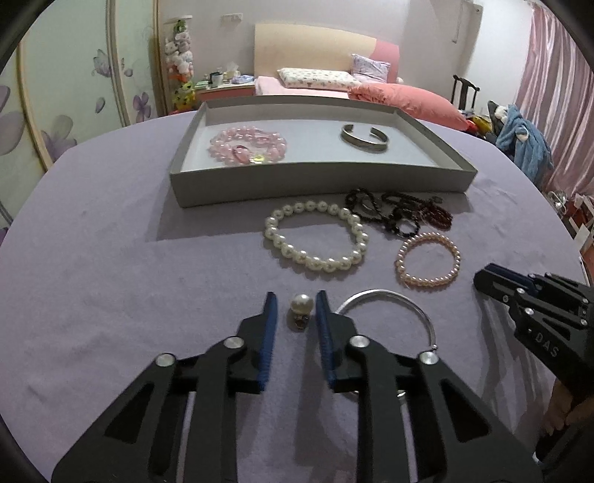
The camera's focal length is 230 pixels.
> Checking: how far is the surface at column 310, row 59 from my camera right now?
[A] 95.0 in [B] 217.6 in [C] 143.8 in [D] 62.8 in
[D] 62.8 in
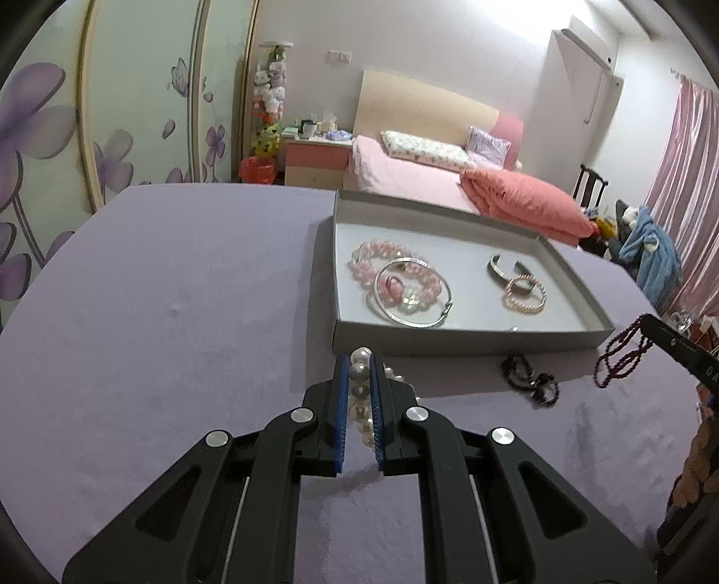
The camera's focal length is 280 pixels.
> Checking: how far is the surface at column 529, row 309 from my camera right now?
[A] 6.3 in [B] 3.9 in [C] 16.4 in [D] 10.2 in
[D] 10.2 in
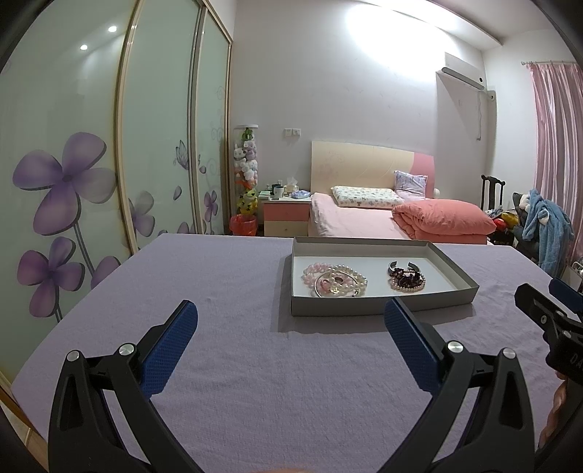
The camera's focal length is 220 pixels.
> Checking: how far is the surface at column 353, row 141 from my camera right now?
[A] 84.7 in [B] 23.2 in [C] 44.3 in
[A] 84.7 in
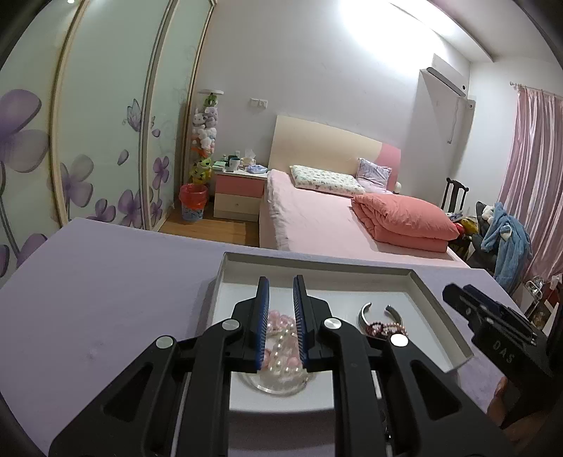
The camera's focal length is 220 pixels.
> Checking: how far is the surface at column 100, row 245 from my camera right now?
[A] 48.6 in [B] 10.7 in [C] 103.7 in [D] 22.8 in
[B] 10.7 in
